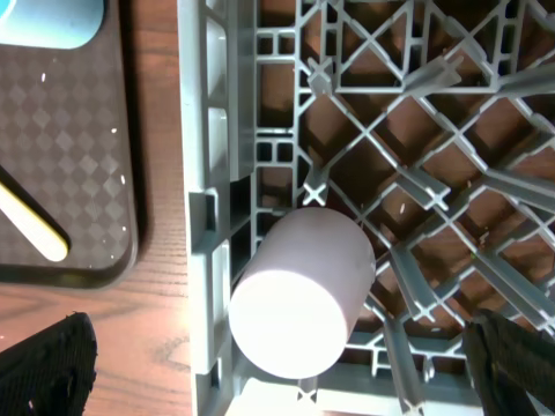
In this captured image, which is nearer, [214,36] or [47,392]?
[47,392]

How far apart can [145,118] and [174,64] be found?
0.144 feet

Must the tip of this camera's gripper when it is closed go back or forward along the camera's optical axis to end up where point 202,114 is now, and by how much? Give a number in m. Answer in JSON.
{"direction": "forward", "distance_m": 0.071}

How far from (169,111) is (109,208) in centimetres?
8.9

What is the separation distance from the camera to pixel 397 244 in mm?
256

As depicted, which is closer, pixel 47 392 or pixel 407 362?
pixel 47 392

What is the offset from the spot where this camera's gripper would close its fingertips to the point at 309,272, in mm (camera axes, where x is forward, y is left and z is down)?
(77, -16, -5)

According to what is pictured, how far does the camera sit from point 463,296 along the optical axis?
0.865ft

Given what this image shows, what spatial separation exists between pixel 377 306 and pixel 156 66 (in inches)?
9.00

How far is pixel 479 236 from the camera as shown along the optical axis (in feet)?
0.83

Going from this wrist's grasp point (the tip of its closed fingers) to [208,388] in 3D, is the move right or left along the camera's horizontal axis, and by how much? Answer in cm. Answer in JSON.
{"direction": "left", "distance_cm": 3.6}

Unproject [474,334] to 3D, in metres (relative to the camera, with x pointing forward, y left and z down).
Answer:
(0.093, -0.049, 0.031)

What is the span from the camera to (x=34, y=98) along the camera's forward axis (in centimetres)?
27.5

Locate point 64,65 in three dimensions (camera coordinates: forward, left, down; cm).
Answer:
(26.6, 15.4, -10.3)

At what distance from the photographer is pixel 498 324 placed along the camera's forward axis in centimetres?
8.4

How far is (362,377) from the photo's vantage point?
0.27 m

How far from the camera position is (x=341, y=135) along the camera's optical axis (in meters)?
0.24

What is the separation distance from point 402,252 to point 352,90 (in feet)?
0.35

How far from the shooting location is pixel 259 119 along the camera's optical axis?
250mm

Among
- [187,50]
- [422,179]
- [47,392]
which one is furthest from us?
[422,179]

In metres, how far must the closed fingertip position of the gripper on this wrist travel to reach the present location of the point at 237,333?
0.09

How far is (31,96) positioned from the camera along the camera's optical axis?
27.5 centimetres

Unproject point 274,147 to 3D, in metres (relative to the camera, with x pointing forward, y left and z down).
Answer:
(0.245, 0.002, -0.040)

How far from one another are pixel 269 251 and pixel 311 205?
71mm

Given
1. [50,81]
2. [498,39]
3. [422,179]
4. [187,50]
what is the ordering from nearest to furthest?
[187,50]
[422,179]
[498,39]
[50,81]

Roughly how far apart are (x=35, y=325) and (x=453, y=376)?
346 mm

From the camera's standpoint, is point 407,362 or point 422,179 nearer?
point 422,179
